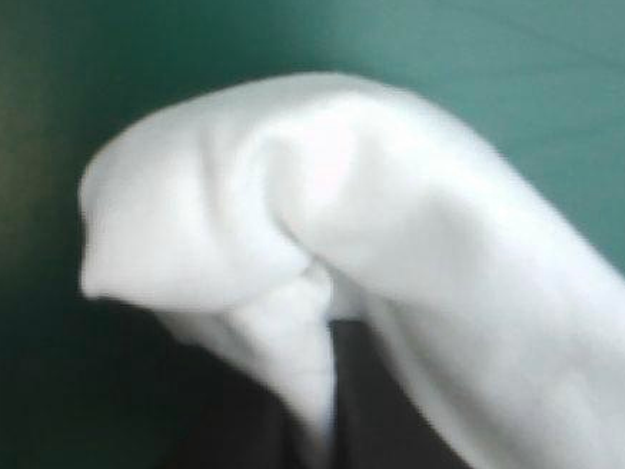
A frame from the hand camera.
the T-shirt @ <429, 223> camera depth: 10 cm
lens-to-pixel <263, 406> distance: 9 cm
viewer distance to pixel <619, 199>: 12 cm
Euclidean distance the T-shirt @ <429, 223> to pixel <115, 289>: 4 cm
